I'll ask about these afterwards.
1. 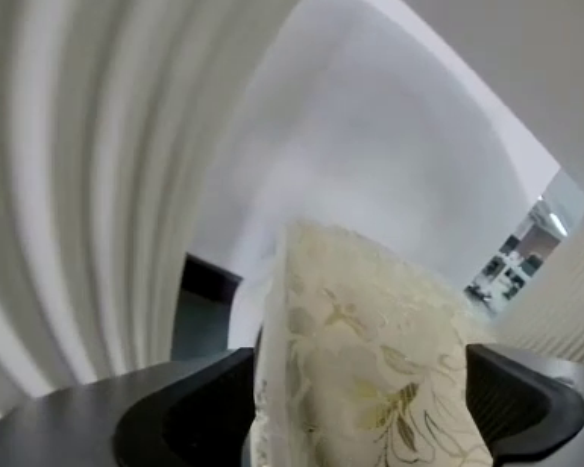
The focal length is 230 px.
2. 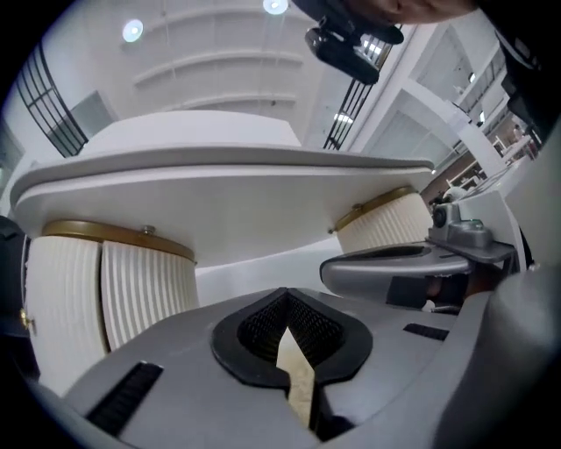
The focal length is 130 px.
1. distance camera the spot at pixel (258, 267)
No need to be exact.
59 centimetres.
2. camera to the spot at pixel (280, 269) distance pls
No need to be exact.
61 centimetres.
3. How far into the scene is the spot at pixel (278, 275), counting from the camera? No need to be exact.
60 centimetres.
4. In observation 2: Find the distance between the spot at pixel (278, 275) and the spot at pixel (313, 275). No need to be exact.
17 centimetres.
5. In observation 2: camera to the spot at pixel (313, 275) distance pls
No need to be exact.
61 centimetres.
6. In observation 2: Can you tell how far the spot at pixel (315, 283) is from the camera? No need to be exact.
60 centimetres.
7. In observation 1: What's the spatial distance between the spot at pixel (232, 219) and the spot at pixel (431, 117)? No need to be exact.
49 centimetres.
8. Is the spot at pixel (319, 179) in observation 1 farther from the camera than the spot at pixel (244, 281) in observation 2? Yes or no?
No.
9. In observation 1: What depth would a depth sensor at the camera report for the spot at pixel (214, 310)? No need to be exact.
62 centimetres.
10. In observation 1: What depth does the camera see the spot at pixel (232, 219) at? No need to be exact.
56 centimetres.
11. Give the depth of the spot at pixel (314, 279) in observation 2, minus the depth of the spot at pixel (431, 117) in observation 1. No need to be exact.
25 centimetres.
